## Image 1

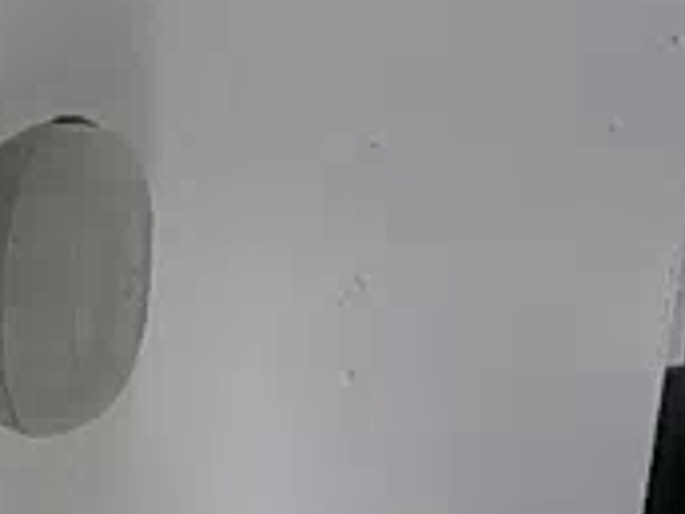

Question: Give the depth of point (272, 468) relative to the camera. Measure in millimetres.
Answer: 333

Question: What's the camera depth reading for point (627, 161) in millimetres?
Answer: 437

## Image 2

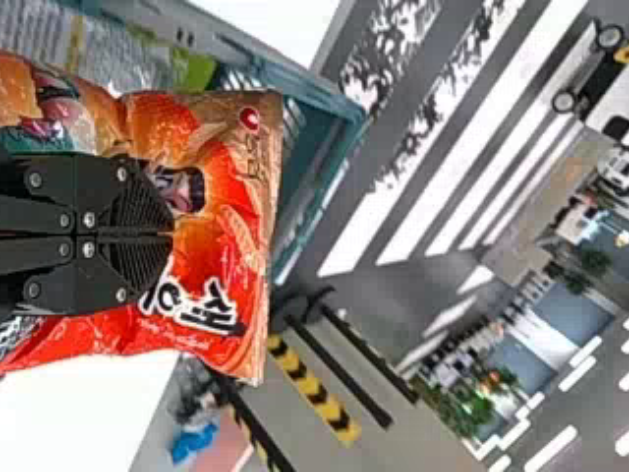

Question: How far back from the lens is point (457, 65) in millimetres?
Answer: 2201

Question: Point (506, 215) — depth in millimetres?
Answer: 5352

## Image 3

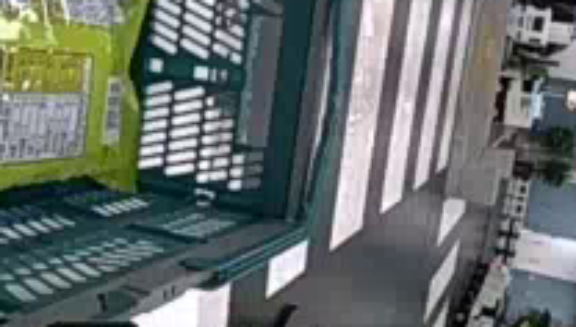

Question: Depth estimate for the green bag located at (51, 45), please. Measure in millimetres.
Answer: 322

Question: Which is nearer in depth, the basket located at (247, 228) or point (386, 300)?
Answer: basket located at (247, 228)

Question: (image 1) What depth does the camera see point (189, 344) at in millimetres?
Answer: 298

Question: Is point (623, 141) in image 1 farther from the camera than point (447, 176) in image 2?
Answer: No

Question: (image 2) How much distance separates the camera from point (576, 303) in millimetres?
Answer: 12447

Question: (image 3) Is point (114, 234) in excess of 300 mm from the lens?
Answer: Yes

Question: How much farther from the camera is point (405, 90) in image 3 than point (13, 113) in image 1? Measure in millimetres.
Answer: 3900

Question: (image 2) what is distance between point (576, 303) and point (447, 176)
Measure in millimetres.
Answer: 11720

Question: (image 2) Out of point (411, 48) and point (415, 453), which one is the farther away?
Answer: point (415, 453)

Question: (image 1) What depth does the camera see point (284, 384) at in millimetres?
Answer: 329

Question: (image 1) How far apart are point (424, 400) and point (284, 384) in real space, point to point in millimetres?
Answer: 75

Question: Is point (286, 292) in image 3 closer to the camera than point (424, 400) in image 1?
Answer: No

